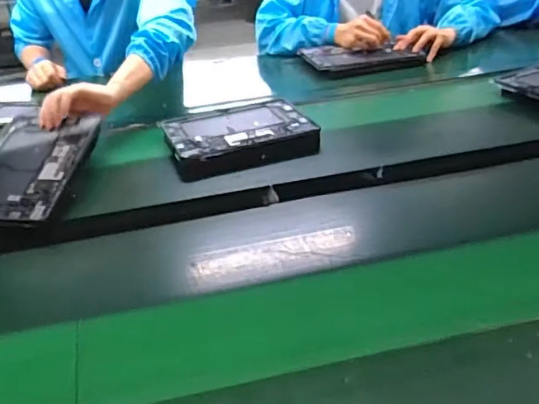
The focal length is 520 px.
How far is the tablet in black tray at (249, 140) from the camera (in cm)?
95.2
